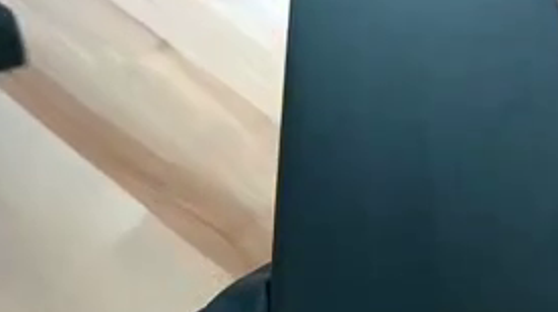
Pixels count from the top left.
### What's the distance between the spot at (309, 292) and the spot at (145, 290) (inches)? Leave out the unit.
11.1

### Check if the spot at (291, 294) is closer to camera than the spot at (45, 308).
yes

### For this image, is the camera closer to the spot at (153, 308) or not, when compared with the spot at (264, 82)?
yes

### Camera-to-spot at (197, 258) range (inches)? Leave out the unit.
14.3

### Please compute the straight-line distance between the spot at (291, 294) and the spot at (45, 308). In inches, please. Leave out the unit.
11.5

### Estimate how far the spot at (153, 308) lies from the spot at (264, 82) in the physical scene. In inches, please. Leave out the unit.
6.3

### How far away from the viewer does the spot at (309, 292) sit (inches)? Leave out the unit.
3.3

